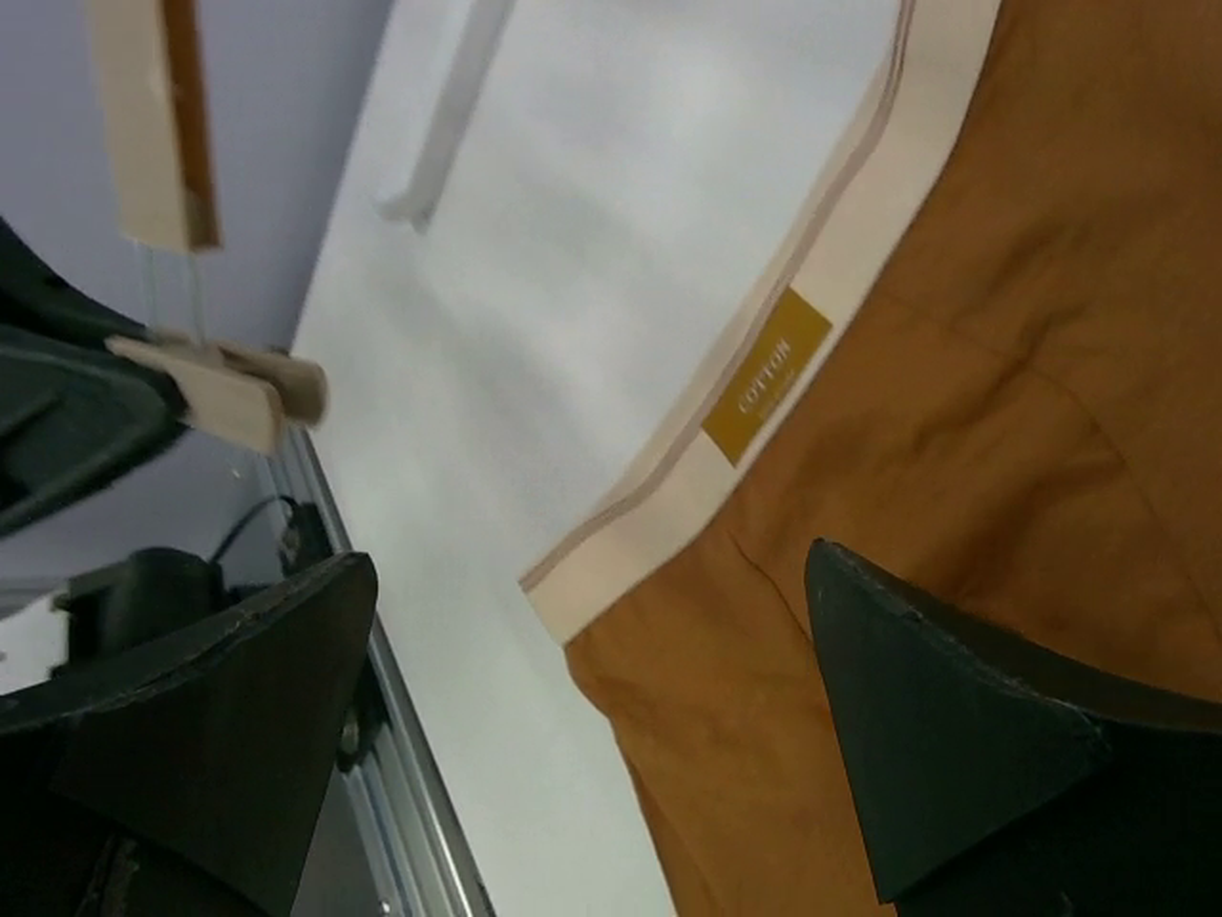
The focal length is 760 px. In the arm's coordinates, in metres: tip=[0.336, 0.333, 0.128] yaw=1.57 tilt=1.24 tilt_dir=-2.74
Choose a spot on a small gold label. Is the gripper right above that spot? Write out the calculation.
Small gold label: at (795, 329)
Spot straight below the gripper: (865, 571)
Offset right in the image ≈ -0.017 m
Offset up in the image ≈ 0.076 m
Image right, in the arm's axes = (cos(yaw), sin(yaw)) = (cos(1.57), sin(1.57)) = (0.001, 1.000)
Image up, in the arm's axes = (-sin(yaw), cos(yaw)) = (-1.000, 0.001)
Move = offset right × image right + offset up × image up = -0.017 × (0.001, 1.000) + 0.076 × (-1.000, 0.001) = (-0.076, -0.017) m
New position = tip + move = (0.336, 0.333) + (-0.076, -0.017) = (0.260, 0.316) m
Length of the move = √((-0.076)² + (-0.017)²) = 0.078 m
Lined up (within 0.02 m)? 0.078 ≥ 0.02, so no
